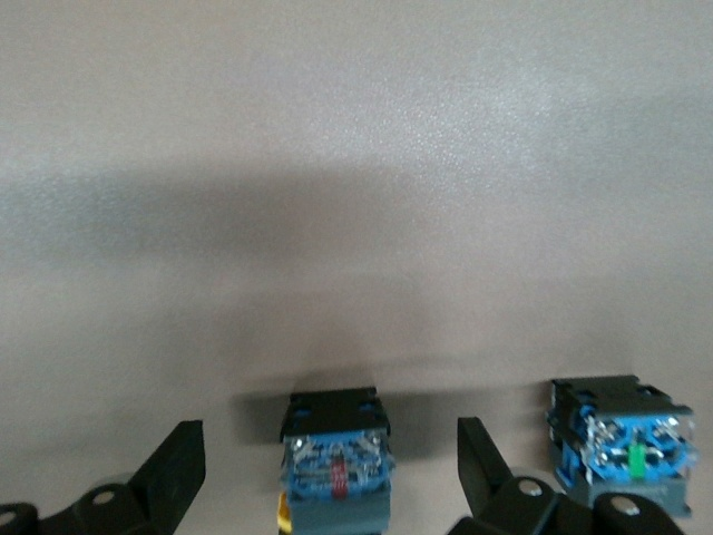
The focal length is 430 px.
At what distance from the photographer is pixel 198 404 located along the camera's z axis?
0.156 metres

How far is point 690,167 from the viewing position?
14.3cm

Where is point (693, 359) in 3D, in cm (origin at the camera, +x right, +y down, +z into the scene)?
(12.5, 3.4, 15.9)

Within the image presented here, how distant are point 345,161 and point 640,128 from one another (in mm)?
97

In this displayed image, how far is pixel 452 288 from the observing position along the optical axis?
15.0 centimetres

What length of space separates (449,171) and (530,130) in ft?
0.095

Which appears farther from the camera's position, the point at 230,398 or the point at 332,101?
the point at 230,398

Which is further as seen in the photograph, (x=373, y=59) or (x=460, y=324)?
(x=460, y=324)

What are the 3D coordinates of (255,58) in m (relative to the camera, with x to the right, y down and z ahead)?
(-0.032, -0.065, 0.132)

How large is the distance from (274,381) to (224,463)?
3.9cm

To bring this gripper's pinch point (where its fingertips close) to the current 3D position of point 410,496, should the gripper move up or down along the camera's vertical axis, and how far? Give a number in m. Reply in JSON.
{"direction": "down", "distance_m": 0.029}

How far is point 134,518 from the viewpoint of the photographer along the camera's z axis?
92 mm

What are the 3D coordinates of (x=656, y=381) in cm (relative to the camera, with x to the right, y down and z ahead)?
(11.2, 4.2, 16.1)

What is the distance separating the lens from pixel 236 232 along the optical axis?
143 millimetres

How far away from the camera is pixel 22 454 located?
15.8cm

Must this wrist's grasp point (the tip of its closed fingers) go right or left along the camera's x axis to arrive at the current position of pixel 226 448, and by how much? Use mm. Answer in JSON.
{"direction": "left", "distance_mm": 39}

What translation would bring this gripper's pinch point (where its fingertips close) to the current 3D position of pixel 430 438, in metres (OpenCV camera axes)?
(0.038, 0.004, -0.002)

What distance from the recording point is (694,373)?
0.527 feet

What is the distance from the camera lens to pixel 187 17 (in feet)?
0.421

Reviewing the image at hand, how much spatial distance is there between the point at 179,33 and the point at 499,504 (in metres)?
0.155

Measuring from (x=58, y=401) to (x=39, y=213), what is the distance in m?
0.068

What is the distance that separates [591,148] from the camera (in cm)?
14.1

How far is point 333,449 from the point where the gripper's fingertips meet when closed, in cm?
3.3
